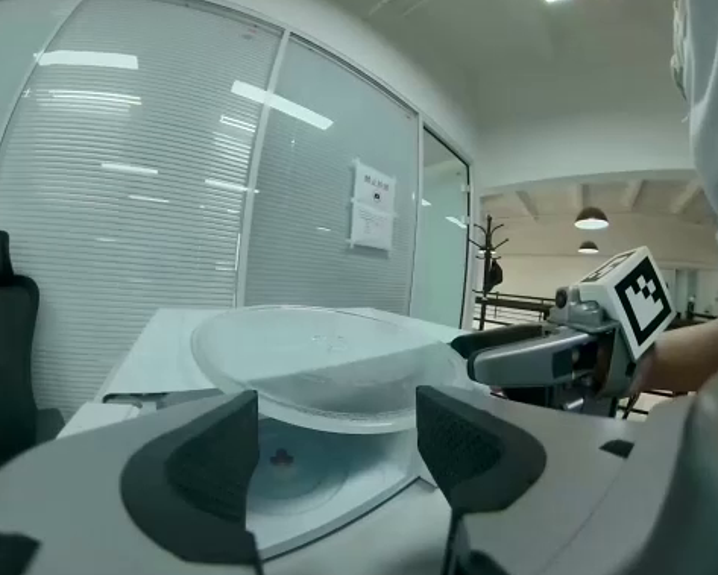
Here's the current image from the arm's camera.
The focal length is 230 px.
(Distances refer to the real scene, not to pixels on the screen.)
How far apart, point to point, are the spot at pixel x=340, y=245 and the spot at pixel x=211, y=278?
60.9cm
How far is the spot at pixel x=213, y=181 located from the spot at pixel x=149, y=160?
24.9cm
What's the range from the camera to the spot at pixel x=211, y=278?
74.7cm
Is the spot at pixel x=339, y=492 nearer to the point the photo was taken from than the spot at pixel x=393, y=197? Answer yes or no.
yes
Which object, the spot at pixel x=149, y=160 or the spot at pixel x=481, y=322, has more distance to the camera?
the spot at pixel x=481, y=322
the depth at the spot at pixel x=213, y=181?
70.4cm
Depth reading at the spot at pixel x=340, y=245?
111.0cm
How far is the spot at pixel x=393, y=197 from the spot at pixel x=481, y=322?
139.3cm
